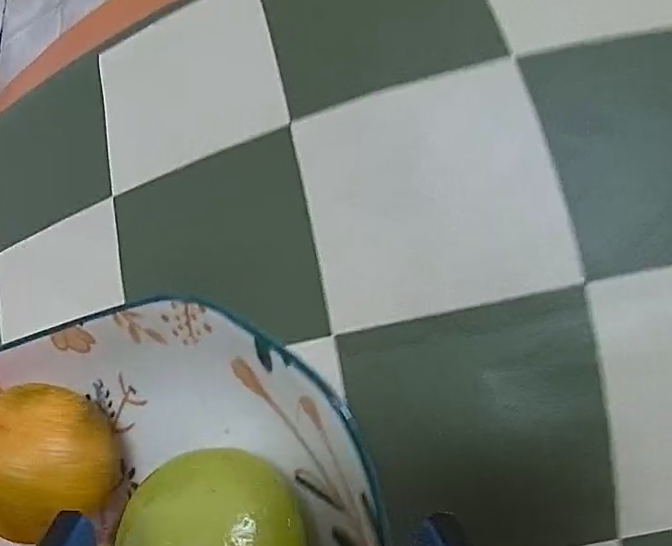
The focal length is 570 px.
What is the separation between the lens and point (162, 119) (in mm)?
213

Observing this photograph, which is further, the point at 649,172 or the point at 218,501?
the point at 649,172

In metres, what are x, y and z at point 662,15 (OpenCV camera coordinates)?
(0.110, -0.089, 0.154)

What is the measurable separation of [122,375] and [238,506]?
81 mm

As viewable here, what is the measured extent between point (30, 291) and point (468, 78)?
0.197 m

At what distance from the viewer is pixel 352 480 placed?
142 mm

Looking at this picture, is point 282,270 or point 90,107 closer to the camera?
point 282,270

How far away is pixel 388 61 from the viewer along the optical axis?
184 millimetres

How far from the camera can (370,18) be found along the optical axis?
18.8cm

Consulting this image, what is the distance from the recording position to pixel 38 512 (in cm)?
14.8

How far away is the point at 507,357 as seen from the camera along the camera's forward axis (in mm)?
159

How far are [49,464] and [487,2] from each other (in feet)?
0.677

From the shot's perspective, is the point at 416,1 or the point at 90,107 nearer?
the point at 416,1

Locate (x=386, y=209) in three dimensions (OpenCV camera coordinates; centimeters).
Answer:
(1.6, -2.0, 17.7)

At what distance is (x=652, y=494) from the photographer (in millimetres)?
138

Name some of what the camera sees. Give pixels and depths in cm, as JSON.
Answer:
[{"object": "floral oval plate", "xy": [351, 449], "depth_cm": 14.0}]

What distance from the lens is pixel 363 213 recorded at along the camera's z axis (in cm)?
18.0

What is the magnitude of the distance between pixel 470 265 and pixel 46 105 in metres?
0.204
